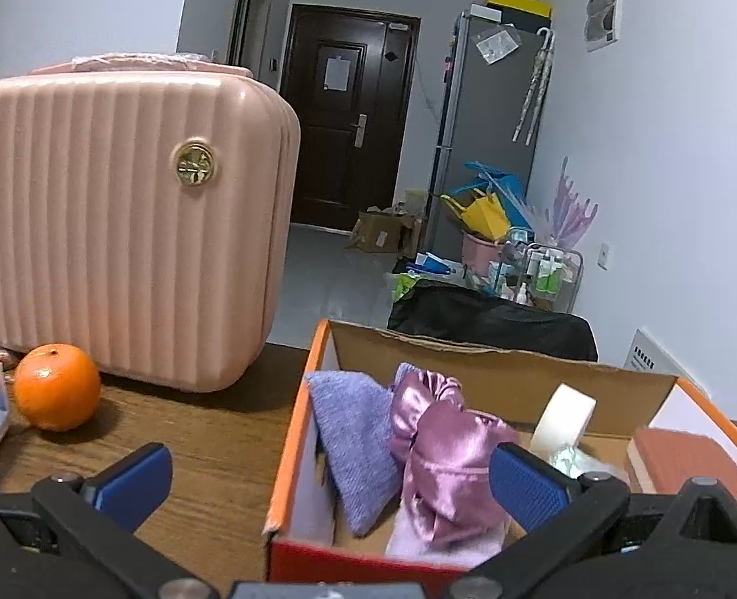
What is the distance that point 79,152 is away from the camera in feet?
0.943

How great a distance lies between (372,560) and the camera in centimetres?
16.2

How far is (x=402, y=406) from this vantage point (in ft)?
0.892

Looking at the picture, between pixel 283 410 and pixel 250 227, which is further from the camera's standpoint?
pixel 283 410

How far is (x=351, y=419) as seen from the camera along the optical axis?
0.877 feet

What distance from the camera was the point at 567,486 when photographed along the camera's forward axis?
98 millimetres

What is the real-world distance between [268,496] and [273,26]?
14.065ft

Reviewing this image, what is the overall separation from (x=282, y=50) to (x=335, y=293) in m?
2.595

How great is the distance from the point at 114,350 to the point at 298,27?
181.41 inches

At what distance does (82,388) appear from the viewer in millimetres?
281

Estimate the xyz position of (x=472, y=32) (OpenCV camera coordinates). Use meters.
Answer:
(0.612, -1.527, 2.521)

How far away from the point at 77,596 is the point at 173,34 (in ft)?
8.867

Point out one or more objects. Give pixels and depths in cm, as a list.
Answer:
- lilac towel [358, 446]: 26.4 cm
- wooden tabletop [215, 438]: 32.0 cm
- white tape roll [562, 415]: 32.6 cm
- pink satin scrunchie [437, 446]: 22.2 cm

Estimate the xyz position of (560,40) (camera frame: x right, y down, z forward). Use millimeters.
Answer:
(1080, -1436, 2348)

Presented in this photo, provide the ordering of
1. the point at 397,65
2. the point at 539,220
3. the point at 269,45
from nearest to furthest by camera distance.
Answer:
the point at 539,220 < the point at 269,45 < the point at 397,65

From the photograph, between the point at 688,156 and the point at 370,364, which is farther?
the point at 688,156

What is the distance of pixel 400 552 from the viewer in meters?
0.207

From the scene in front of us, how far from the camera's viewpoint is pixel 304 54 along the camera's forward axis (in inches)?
166.23
